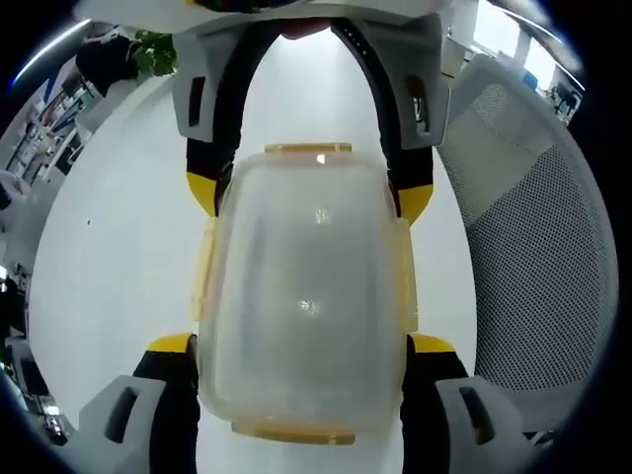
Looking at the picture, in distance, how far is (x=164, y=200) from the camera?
226 millimetres

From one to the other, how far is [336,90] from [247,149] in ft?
0.685

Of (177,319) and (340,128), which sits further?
(340,128)

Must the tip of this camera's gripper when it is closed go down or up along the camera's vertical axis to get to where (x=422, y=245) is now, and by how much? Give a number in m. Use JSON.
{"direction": "up", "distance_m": 0.044}

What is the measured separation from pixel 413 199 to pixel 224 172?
0.363 ft

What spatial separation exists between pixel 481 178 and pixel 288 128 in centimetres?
27.1

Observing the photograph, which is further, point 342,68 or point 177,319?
point 342,68

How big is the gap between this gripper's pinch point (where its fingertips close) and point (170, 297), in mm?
151

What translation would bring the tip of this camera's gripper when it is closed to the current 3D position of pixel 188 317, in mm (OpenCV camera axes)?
(-115, 24, 40)

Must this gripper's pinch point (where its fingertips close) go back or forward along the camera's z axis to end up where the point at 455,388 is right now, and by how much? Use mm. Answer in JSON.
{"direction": "back", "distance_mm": 74}

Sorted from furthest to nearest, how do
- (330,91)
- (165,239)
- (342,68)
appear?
(342,68), (330,91), (165,239)

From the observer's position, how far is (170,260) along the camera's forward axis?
0.624 ft

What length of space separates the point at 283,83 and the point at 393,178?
1.243 ft

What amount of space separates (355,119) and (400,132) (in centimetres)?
22.4

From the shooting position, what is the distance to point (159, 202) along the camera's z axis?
0.226 m

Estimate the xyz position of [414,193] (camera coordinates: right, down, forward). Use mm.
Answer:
(57, -25, 105)

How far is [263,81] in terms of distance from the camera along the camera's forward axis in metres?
0.350

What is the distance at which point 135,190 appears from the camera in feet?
0.806

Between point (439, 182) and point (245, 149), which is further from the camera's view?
point (245, 149)

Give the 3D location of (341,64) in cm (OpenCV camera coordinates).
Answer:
(7.2, -42.3, 37.3)

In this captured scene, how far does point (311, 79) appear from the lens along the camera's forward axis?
13.20 inches

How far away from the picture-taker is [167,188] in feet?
0.771

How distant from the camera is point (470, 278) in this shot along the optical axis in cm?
16.0

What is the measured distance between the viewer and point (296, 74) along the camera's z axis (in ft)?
1.158

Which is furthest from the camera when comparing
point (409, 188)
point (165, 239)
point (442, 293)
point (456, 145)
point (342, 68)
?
point (342, 68)

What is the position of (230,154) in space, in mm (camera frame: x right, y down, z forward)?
(-45, -47, 103)

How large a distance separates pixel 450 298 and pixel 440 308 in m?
0.015
